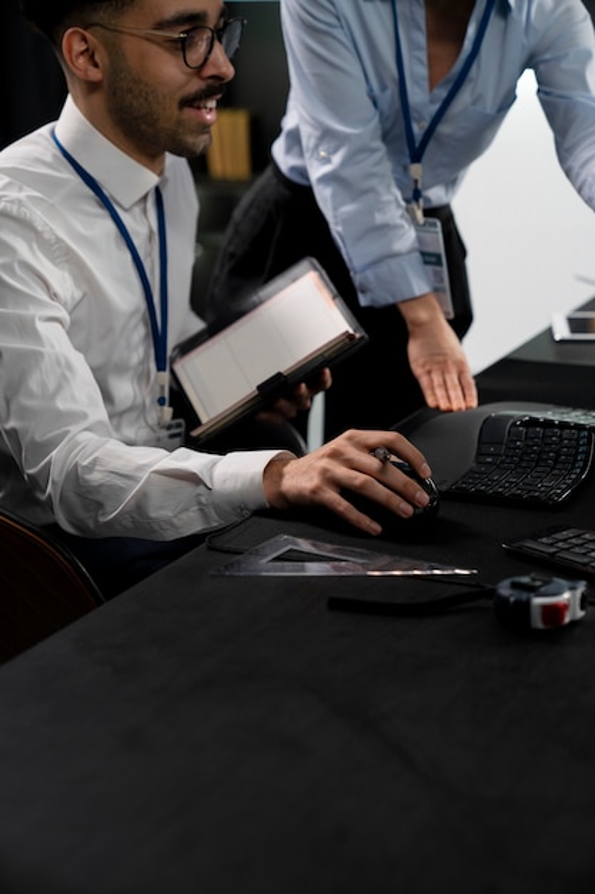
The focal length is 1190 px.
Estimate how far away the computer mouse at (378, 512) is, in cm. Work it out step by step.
Edge pixels: (342, 493), (437, 513)
True size ≈ 10.8 cm
Size in the image = sqrt((437 - 342)^2 + (513 - 493)^2) = 97 px
Depth = focal length * true size / size in the image = 1190 * 10.8 / 97 = 132.5 cm
